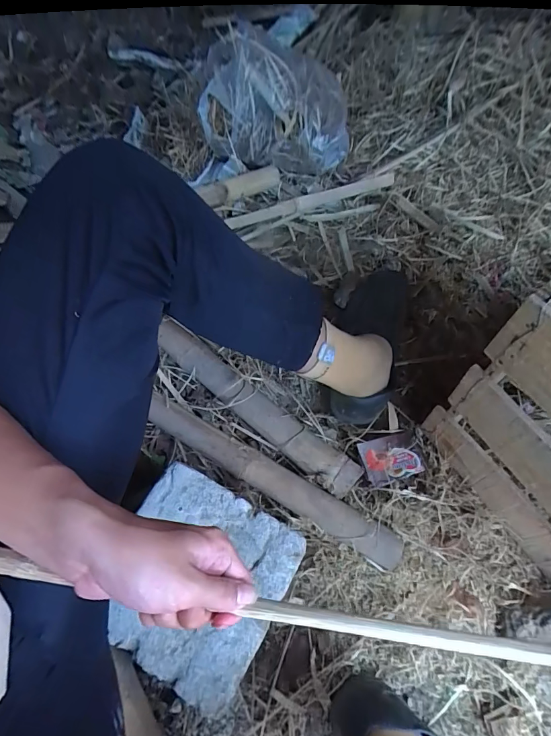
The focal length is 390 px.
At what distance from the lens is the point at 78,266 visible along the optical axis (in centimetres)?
32.0

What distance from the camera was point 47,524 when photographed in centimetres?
25.2

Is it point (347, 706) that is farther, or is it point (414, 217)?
point (414, 217)

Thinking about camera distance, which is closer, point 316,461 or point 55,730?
point 55,730

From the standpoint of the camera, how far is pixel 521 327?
333mm

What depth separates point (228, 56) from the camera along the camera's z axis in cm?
69.2

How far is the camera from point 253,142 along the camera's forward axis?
0.755 m

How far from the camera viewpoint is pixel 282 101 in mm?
686

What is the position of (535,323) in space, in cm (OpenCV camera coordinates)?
(21.3, -3.6, 31.9)

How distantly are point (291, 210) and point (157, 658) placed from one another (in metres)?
0.712

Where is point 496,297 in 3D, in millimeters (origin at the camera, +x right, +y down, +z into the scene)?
(411, -132, 726)

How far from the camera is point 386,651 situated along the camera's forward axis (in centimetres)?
47.5

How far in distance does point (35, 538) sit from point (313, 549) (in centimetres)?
36.5

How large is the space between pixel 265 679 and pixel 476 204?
902 millimetres

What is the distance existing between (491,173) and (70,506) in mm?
958

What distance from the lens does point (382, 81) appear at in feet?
3.197

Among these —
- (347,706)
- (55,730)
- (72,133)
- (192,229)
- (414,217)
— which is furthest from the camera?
(72,133)

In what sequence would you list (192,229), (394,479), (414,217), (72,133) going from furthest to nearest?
(72,133), (414,217), (394,479), (192,229)

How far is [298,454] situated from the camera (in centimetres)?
56.1

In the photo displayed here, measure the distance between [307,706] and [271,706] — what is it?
1.81 inches

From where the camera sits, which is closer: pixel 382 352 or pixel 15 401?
pixel 15 401

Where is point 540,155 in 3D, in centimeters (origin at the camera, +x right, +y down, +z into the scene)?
(55.4, -44.3, 81.5)

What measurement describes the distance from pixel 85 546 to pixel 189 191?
1.059ft
